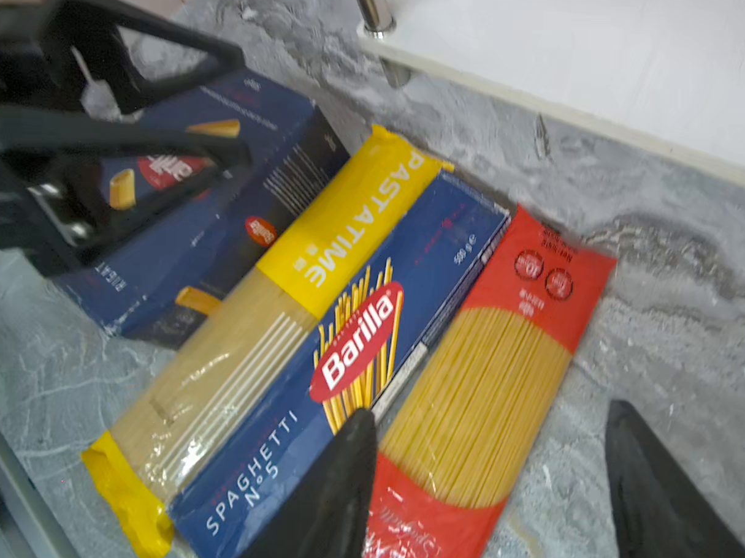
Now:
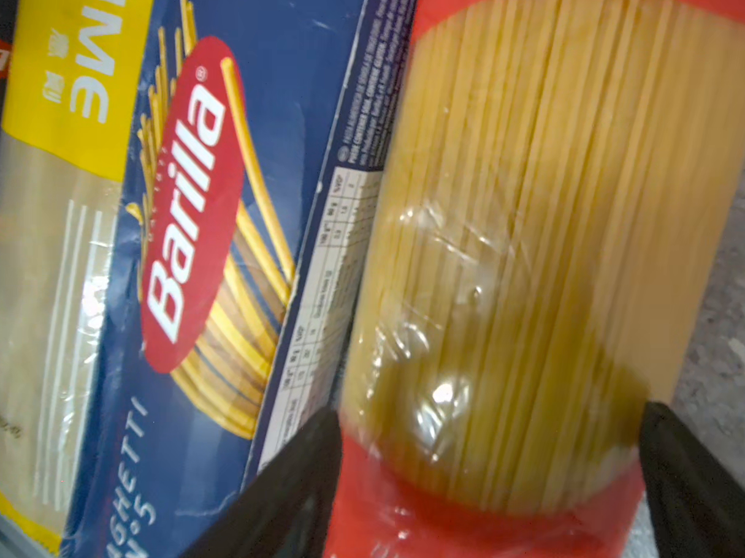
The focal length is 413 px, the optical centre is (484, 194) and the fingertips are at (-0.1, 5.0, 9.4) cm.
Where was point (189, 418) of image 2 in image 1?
[323, 426]
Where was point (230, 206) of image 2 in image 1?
[380, 343]
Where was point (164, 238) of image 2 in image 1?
[344, 345]
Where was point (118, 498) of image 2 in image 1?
[253, 463]
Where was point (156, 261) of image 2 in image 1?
[334, 353]
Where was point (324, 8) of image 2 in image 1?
[437, 289]
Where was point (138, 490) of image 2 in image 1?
[271, 459]
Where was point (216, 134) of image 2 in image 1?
[386, 315]
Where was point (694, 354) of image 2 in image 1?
[529, 469]
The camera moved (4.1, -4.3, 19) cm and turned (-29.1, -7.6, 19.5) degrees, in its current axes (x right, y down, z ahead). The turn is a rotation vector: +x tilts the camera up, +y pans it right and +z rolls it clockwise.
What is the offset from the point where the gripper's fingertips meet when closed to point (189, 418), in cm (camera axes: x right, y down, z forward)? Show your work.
In image 1: (323, 426)
Lens distortion: small
With the camera's turn undone = (323, 426) rotated by (29.1, 7.6, -19.5) degrees = (440, 220)
Shift in x = 440 − 189 = 251 px
Pixels from centre = 440 − 484 = -44 px
Depth = (focal length × move right − pixels from centre × move ahead) / shift = (413 × 4.1 − (-44) × 19) / 251 = (1693.3 − (-836)) / 251 = 2529.3 / 251 = 10.1 cm
Right of the camera ≈ -7.2 cm
Down from the camera ≈ 5.2 cm
From the fingertips = (right, down, depth) − fingertips = (-7.2, 5.2, 10.1) − (-0.1, 5.0, 9.4) = (-7.1, 0.2, 0.7) cm
Would the fingertips close on that exact spot? no
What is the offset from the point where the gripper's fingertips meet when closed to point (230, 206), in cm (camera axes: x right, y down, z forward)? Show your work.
In image 1: (380, 343)
Lens distortion: small
With the camera's turn undone = (380, 343) rotated by (29.1, 7.6, -19.5) degrees = (458, 145)
Shift in x = 458 − 230 = 228 px
Pixels from centre = 458 − 484 = -26 px
Depth = (focal length × move right − pixels from centre × move ahead) / shift = (413 × 4.1 − (-26) × 19) / 228 = (1693.3 − (-494)) / 228 = 2187.3 / 228 = 9.6 cm
Right of the camera = (x − centre x) × depth / focal length = (230 − 484) × 9.6 / 413 = -5.9 cm
Down from the camera = (y − centre y) × depth / focal length = (206 − 194) × 9.6 / 413 = 0.3 cm
From the fingertips = (right, down, depth) − fingertips = (-5.9, 0.3, 9.6) − (-0.1, 5.0, 9.4) = (-5.8, -4.7, 0.2) cm
Would the fingertips close on that exact spot? no
